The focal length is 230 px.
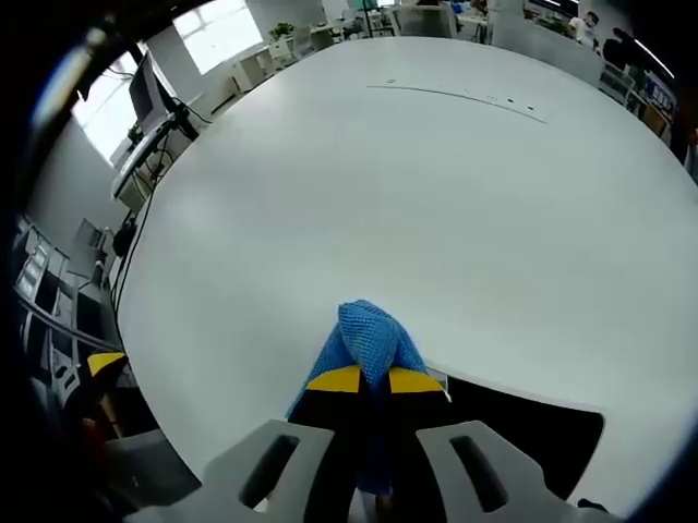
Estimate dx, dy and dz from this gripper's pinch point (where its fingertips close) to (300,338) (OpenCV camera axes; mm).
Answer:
(-55, -1, 32)

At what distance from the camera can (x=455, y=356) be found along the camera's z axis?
5.18 inches

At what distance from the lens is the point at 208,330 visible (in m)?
0.18

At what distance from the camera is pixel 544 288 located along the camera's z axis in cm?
13.6

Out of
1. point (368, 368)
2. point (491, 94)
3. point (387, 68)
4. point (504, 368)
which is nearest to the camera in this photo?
point (368, 368)

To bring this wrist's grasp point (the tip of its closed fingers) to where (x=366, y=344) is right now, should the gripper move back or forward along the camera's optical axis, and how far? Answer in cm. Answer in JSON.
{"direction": "back", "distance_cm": 3.7}

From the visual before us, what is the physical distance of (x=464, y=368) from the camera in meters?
0.13

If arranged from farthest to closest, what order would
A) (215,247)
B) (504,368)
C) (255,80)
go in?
(255,80) → (215,247) → (504,368)

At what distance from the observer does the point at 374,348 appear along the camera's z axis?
90mm

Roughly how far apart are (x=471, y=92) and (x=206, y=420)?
0.57 metres

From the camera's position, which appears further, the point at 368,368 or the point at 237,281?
the point at 237,281

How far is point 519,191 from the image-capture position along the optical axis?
0.579 feet

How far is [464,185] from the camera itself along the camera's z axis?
190 mm

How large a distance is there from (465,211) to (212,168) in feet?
1.29

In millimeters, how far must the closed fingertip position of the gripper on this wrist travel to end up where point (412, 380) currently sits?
44

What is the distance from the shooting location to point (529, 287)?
0.457 ft

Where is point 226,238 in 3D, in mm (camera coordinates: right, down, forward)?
(-148, -29, 222)

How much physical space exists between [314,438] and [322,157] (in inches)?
10.34

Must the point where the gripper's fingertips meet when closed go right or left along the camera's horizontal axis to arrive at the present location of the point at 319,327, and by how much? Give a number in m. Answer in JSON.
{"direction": "left", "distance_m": 0.041}

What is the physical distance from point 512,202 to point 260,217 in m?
0.25

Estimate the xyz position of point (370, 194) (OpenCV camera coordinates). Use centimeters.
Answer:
(0.9, -6.4, 20.5)

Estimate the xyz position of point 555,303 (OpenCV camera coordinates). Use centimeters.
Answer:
(15.1, 3.0, 12.8)

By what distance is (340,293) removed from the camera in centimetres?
16.8

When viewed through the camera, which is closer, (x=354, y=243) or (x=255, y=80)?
(x=354, y=243)

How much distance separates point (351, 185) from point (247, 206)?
125mm

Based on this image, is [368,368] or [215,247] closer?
[368,368]

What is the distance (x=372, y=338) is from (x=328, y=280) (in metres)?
0.09
